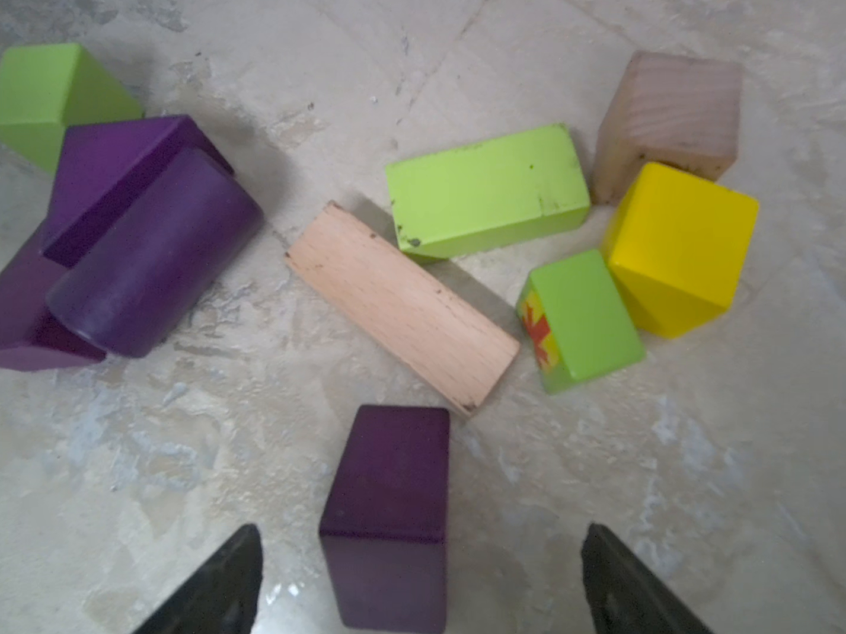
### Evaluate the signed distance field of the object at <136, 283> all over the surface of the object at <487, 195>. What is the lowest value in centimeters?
About 4.2 cm

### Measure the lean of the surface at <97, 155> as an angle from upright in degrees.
About 90°

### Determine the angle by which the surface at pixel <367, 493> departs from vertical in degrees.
About 48°

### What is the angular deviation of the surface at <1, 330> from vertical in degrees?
About 73°

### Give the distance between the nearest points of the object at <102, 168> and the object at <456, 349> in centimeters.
About 3.0 cm

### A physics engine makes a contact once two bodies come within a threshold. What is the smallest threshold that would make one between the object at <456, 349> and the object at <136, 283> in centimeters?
About 1.4 cm

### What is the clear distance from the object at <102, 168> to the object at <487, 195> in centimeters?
About 5.0 cm

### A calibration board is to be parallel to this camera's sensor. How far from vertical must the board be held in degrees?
About 73°

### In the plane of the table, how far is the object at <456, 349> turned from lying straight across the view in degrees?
About 39°

